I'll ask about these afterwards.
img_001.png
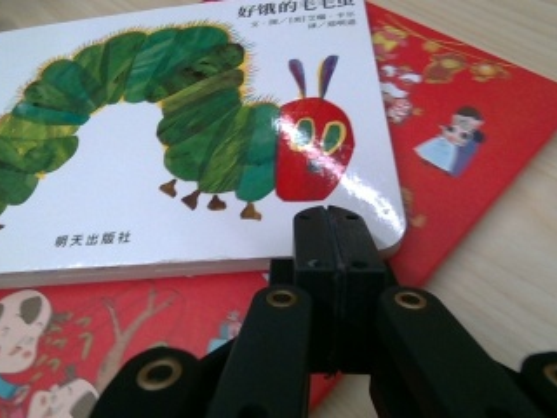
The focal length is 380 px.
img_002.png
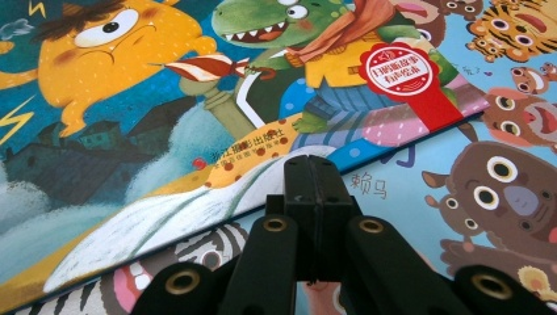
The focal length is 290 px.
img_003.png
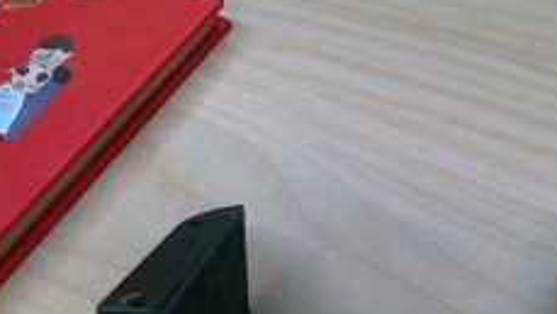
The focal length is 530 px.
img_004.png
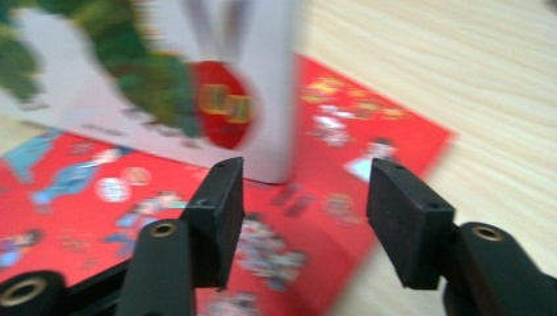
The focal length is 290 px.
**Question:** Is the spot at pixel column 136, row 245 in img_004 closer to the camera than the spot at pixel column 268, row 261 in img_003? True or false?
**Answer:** true

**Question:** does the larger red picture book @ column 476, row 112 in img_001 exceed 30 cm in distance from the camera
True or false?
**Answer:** false

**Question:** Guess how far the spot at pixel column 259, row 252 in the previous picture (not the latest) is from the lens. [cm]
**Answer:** roughly 11.2 cm

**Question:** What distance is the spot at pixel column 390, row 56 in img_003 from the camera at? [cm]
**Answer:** roughly 14.0 cm

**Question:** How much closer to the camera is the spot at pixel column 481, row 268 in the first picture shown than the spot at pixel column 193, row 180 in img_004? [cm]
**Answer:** 2.2 cm

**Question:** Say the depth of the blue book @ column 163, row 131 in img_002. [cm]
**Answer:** roughly 11.7 cm

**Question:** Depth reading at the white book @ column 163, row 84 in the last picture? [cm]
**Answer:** roughly 12.2 cm

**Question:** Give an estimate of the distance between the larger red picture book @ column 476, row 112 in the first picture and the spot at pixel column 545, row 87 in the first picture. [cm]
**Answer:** roughly 2.9 cm

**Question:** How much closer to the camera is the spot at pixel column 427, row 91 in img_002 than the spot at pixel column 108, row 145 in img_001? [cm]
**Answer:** 3.2 cm

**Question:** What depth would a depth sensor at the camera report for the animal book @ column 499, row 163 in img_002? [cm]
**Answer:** roughly 11.6 cm

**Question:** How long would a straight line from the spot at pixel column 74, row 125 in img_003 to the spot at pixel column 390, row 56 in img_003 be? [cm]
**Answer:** roughly 7.7 cm

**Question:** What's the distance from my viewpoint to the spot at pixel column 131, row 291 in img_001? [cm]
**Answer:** roughly 13.3 cm

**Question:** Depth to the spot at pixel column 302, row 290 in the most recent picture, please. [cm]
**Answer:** roughly 11.1 cm

